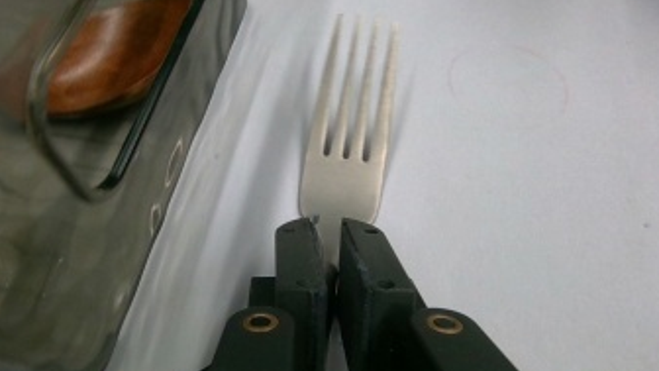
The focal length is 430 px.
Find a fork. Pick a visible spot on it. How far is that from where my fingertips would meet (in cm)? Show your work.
Where the fingertips would meet: at (324, 256), depth ≈ 11.4 cm
Fork: at (342, 185), depth ≈ 11.3 cm
Ahead = object depth − fingertip depth = 11.3 − 11.4 = -0.1 cm
Right of the fingertips ≈ 0.5 cm
Down from the fingertips ≈ -1.9 cm
Distance = √(ahead² + right² + down²) = √((-0.1)² + 0.5² + (-1.9)²) = 2.0 cm
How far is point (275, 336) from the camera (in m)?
0.064
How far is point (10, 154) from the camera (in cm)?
6.3
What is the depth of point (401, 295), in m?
0.071
